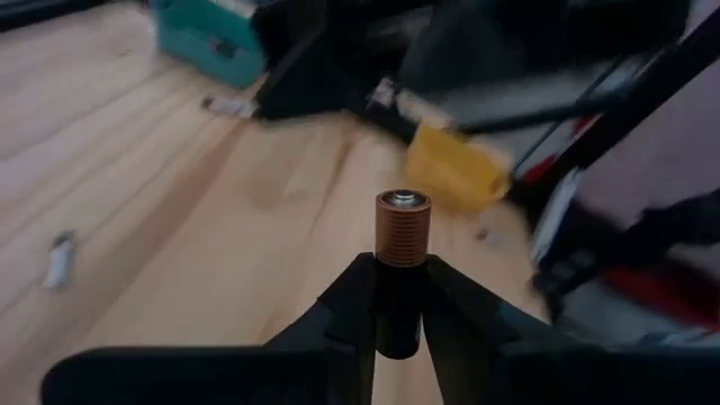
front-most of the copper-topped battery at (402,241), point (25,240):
The copper-topped battery at (402,241).
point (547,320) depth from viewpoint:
484 millimeters.
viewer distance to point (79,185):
315 millimeters.
